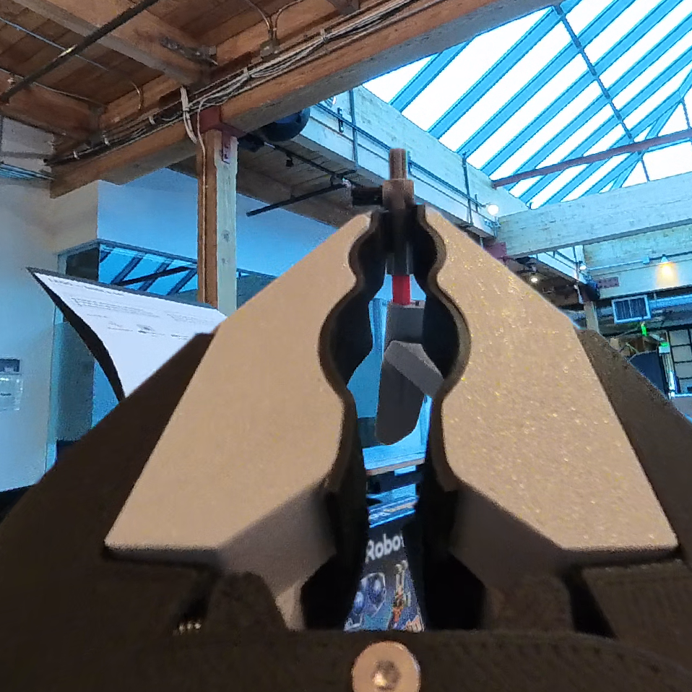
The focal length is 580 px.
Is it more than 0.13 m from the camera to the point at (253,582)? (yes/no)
no
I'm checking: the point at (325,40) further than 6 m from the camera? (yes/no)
no
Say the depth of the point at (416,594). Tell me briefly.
The camera is 0.61 m from the point at (416,594).
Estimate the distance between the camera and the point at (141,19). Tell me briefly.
I'd estimate 3.38 m.
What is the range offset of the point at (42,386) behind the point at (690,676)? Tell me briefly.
Close to 4.76 m.
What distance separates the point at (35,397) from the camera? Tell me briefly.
4.76 m or so.
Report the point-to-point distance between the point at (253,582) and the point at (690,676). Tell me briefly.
Looks like 0.04 m.
